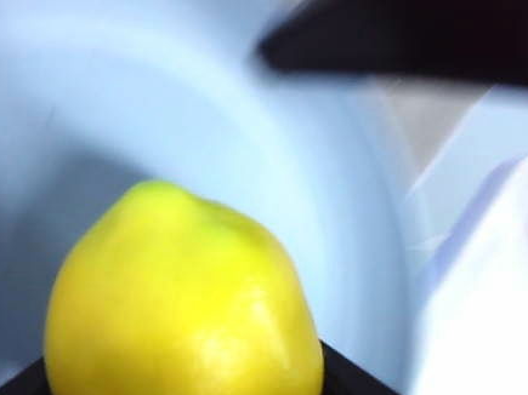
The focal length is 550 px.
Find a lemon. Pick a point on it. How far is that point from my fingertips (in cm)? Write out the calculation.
Where the fingertips would meet: pixel (191, 354), depth ≈ 13.3 cm
Lemon: pixel (183, 350), depth ≈ 8.9 cm
Ahead = object depth - fingertip depth = 8.9 - 13.3 = -4.4 cm
Right of the fingertips ≈ -0.1 cm
Down from the fingertips ≈ -0.9 cm
Straight-line distance = sqrt(ahead^2 + right^2 + down^2) = sqrt((-4.4)^2 + (-0.1)^2 + (-0.9)^2) = 4.5 cm
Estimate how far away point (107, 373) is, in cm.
9.2
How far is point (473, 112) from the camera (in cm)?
35.7
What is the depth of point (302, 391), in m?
0.10
